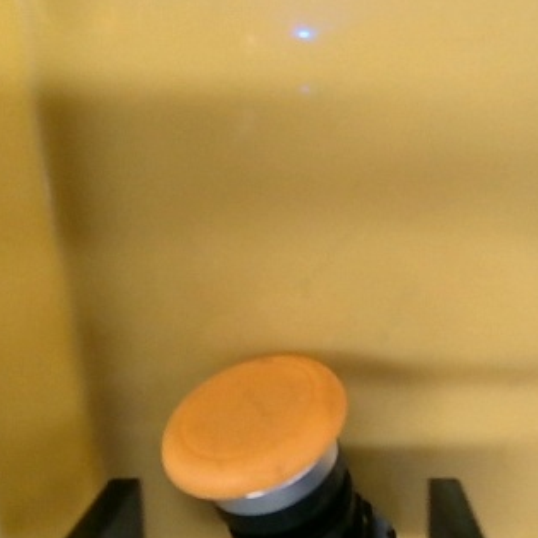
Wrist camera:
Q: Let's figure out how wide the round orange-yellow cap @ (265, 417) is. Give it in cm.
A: Something like 3.8 centimetres.
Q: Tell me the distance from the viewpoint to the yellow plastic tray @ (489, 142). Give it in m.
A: I'd estimate 0.132 metres.
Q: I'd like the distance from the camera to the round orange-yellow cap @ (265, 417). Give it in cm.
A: Roughly 13.0 centimetres.
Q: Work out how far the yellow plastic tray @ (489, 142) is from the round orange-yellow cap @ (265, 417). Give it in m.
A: It's about 0.070 metres.
